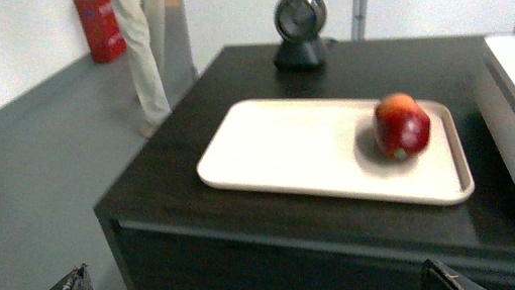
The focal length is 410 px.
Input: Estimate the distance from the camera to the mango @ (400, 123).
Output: roughly 44.8 cm
